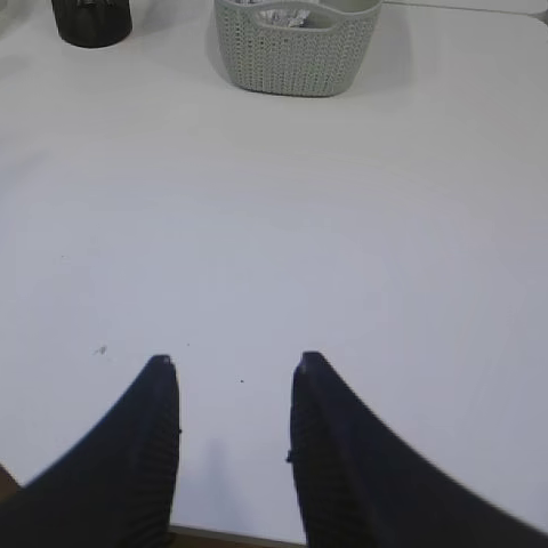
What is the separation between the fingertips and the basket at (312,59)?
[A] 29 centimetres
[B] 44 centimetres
B
